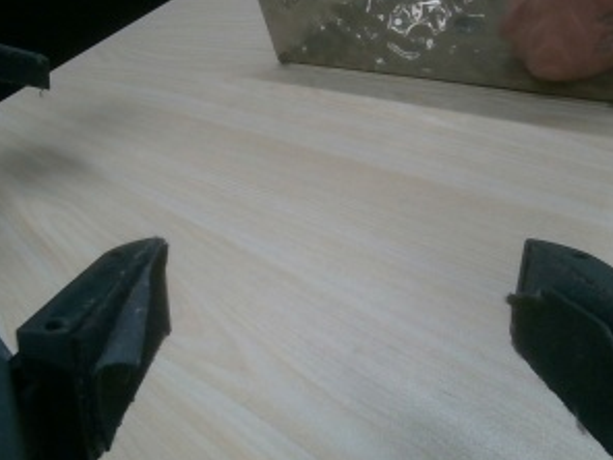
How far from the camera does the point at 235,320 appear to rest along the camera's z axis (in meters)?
0.191

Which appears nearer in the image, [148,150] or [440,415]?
[440,415]

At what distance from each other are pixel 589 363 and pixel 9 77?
38.0 centimetres

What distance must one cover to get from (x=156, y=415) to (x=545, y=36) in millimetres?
250

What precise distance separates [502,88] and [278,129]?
0.449ft

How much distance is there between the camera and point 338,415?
0.148m

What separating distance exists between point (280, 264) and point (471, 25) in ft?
0.549

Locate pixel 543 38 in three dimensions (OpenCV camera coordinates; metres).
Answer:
(0.119, -0.097, 0.228)

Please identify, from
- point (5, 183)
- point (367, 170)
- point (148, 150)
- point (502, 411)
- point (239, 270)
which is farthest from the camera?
point (5, 183)

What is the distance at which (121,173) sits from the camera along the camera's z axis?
12.36 inches

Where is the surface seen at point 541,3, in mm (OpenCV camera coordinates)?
(113, -109, 216)

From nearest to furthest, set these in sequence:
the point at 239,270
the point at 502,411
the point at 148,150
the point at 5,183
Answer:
1. the point at 502,411
2. the point at 239,270
3. the point at 148,150
4. the point at 5,183

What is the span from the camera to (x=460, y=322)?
0.161m

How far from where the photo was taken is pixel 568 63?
0.229 metres

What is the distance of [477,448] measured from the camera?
13.1cm

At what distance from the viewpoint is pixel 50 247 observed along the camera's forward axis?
0.895 feet

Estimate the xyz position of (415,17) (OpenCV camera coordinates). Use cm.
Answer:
(6.4, -12.4, 26.4)

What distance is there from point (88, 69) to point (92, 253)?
0.333m

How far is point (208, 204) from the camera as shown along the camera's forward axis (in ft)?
0.850

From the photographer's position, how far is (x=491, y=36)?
244 mm

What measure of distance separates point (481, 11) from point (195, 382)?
229 mm

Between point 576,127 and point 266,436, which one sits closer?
point 266,436

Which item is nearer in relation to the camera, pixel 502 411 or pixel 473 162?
pixel 502 411
